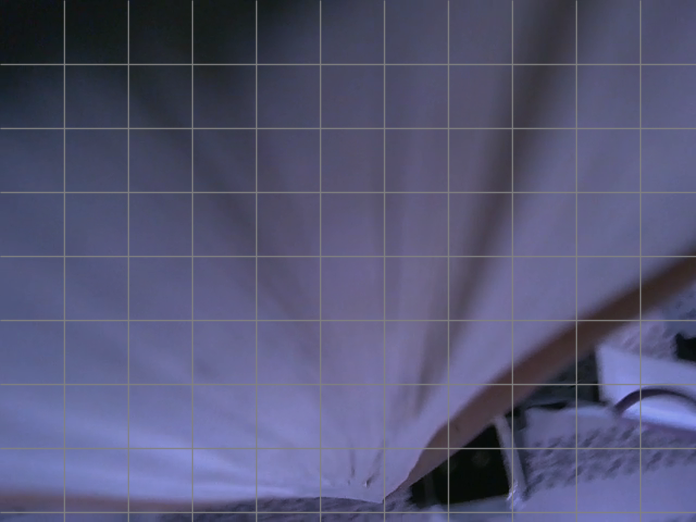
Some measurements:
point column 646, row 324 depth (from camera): 17.2 inches
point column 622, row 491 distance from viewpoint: 19.9 inches
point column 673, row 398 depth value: 14.2 inches
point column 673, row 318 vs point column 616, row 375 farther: point column 673, row 318
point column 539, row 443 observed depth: 21.5 inches
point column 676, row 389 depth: 14.4 inches
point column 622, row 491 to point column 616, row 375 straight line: 10.4 inches
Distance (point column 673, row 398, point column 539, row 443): 8.7 inches
